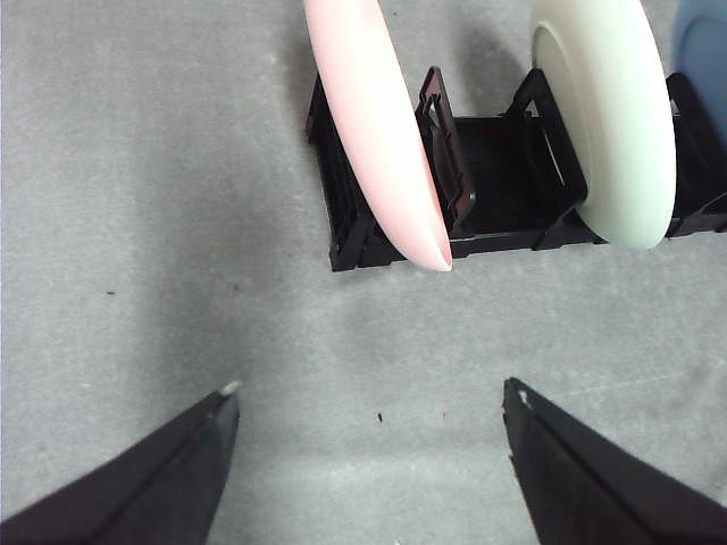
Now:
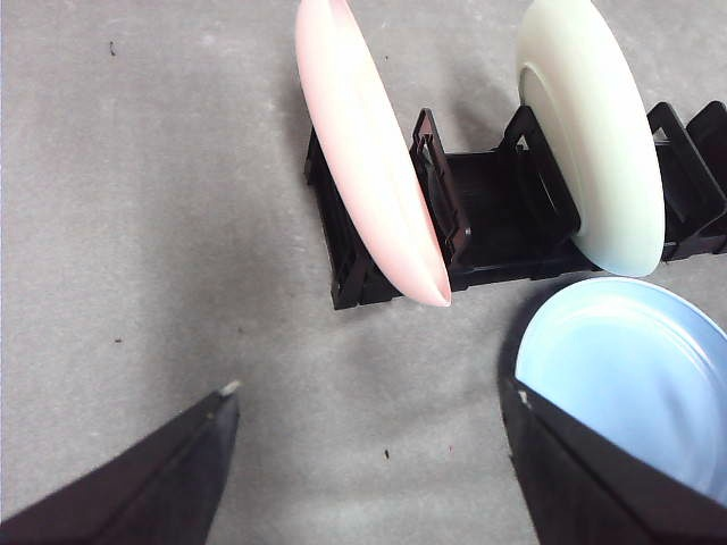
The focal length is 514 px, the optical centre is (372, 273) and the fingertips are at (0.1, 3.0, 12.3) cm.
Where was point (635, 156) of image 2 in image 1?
[650, 123]
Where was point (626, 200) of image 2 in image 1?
[637, 169]
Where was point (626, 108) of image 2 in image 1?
[645, 72]
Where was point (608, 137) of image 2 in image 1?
[623, 103]
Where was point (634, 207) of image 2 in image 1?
[643, 178]
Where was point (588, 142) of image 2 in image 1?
[603, 107]
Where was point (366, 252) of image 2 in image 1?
[368, 212]
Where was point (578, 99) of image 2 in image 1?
[595, 60]
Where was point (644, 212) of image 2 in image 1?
[653, 184]
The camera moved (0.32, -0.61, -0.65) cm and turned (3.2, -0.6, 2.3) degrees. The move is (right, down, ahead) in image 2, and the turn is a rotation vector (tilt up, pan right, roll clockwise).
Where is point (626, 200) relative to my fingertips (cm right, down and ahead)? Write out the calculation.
Same point in image 1: (637, 169)
Lens distortion: small, but there's too little parallax to triangulate reliably
Depth by eye ≈ 28.4 cm
Right of the camera = (x − centre x) × depth ÷ focal length = (626 − 372) × 28.4 ÷ 514 = 14.0 cm
Down from the camera = (y − centre y) × depth ÷ focal length = (200 − 273) × 28.4 ÷ 514 = -4.0 cm
Offset = (right, down, depth) − fingertips = (14.0, -4.0, 28.4) − (0.1, 3.0, 12.3) = (13.9, -7.0, 16.1) cm
Would the fingertips close on that exact spot? no
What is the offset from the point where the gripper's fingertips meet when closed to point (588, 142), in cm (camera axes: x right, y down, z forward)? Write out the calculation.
Same point in image 1: (603, 107)
Lens distortion: small
Without the rotation = (603, 107) rotated by (-3.2, 0.6, -2.3) degrees = (599, 128)
Disparity in y = 128 − 142 = -14 px
Pixels from centre = 128 − 273 = -145 px
Depth = (focal length × move down − pixels from centre × move ahead) ÷ disparity = (514 × (-0.61) − (-145) × (-0.65)) ÷ (-14) = (-313.54 − 94.25) ÷ (-14) = -407.79 ÷ (-14) = 29.1 cm
Right of the camera = (x − centre x) × depth ÷ focal length = (588 − 372) × 29.1 ÷ 514 = 12.2 cm
Down from the camera = (y − centre y) × depth ÷ focal length = (142 − 273) × 29.1 ÷ 514 = -7.4 cm
Offset = (right, down, depth) − fingertips = (12.2, -7.4, 29.1) − (0.1, 3.0, 12.3) = (12.1, -10.4, 16.8) cm
Would the fingertips close on that exact spot? no
